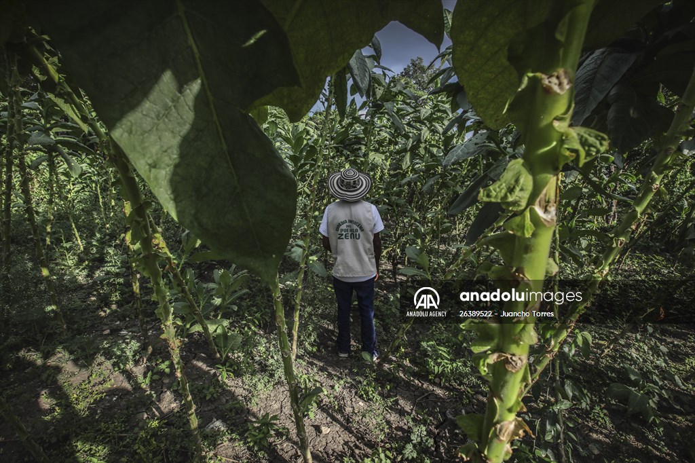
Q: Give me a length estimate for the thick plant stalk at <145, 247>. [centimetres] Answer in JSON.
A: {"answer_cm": 153.2}
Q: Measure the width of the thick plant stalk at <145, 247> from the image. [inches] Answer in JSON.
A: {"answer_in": 1.6}
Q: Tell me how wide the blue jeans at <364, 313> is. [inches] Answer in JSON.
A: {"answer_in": 13.4}
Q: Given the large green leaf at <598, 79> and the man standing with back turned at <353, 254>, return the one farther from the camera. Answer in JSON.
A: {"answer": "man standing with back turned"}
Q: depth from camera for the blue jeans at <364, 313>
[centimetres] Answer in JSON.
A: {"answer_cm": 373.0}
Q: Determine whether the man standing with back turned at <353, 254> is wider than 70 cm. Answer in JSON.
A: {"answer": false}
